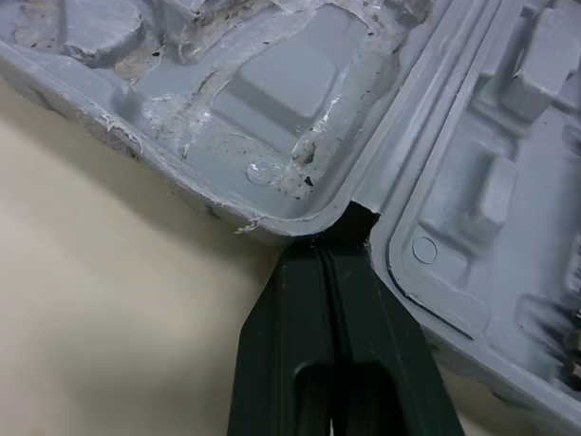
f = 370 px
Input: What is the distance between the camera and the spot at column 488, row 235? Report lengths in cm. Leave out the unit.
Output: 10.2
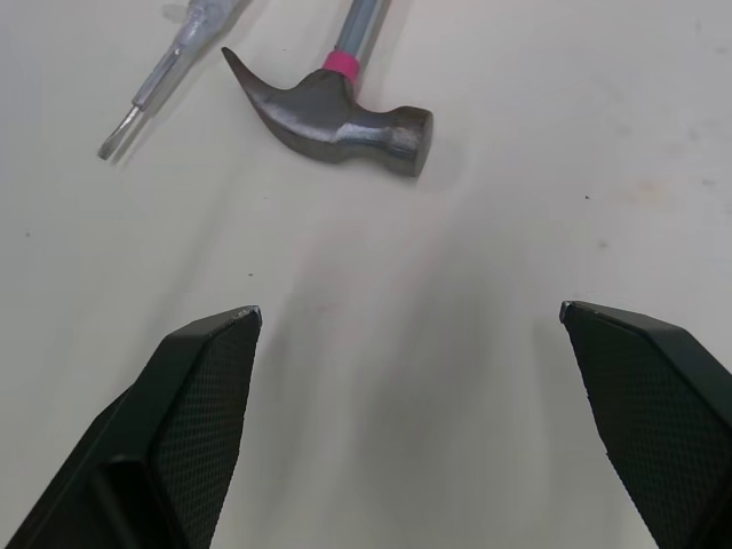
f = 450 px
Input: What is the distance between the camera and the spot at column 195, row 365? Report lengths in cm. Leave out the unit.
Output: 6.9
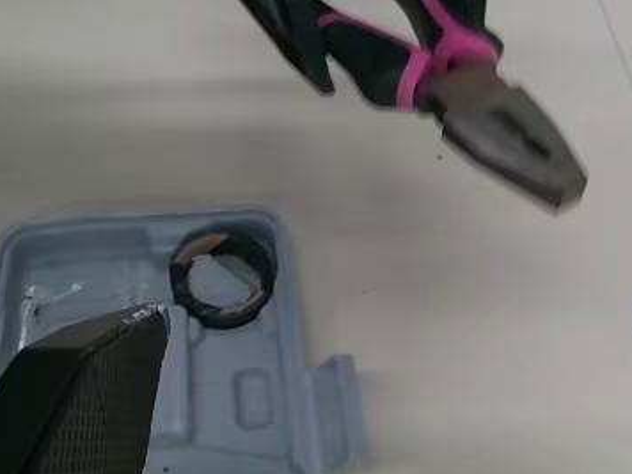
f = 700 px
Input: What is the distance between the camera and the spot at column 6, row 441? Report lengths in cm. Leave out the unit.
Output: 6.4
